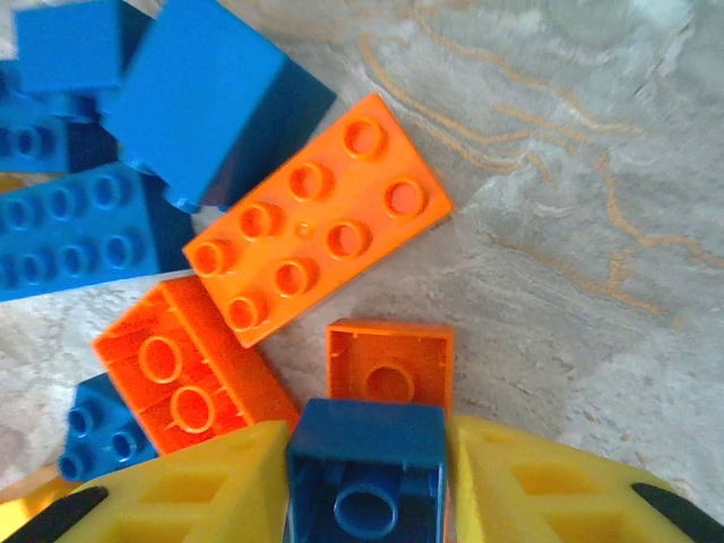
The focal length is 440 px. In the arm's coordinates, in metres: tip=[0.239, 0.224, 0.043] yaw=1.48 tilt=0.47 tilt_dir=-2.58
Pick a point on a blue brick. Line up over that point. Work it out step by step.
Blue brick: pixel (365, 460)
Going straight down, the gripper lands at: (368, 439)
Offset right in the image ≈ 0.001 m
Offset up in the image ≈ -0.001 m
Image right, in the arm's axes = (cos(yaw), sin(yaw)) = (cos(1.48), sin(1.48)) = (0.091, 0.996)
Image up, in the arm's axes = (-sin(yaw), cos(yaw)) = (-0.996, 0.091)
Move = offset right * image right + offset up * image up = 0.001 * (0.091, 0.996) + (-0.001) * (-0.996, 0.091) = (0.001, 0.001) m
Goal = tip + move = (0.239, 0.224) + (0.001, 0.001) = (0.240, 0.225) m
Length of the move = sqrt(0.001^2 + 0.001^2) = 0.001 m
Lined up before the move (within 0.02 m)? 0.001 < 0.02, so yes
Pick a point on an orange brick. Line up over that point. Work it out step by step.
Orange brick: pixel (358, 192)
Going straight down, the gripper lands at: (368, 439)
Offset right in the image ≈ -0.005 m
Offset up in the image ≈ 0.053 m
Image right, in the arm's axes = (cos(yaw), sin(yaw)) = (cos(1.48), sin(1.48)) = (0.091, 0.996)
Image up, in the arm's axes = (-sin(yaw), cos(yaw)) = (-0.996, 0.091)
Move = offset right * image right + offset up * image up = -0.005 * (0.091, 0.996) + 0.053 * (-0.996, 0.091) = (-0.053, 0.000) m
Goal = tip + move = (0.239, 0.224) + (-0.053, 0.000) = (0.186, 0.224) m
Length of the move = sqrt((-0.053)^2 + 0.000^2) = 0.053 m
Lined up before the move (within 0.02 m)? 0.053 >= 0.02, so no
